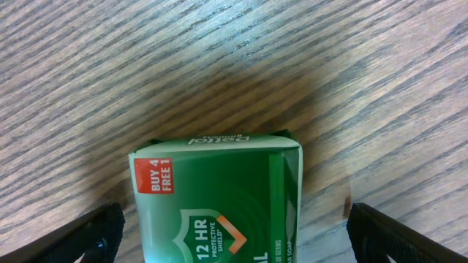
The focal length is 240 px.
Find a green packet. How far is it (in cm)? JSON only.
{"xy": [216, 183], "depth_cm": 7.3}
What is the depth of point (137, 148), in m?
0.100
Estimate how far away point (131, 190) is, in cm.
10.4
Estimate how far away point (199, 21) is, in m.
0.091
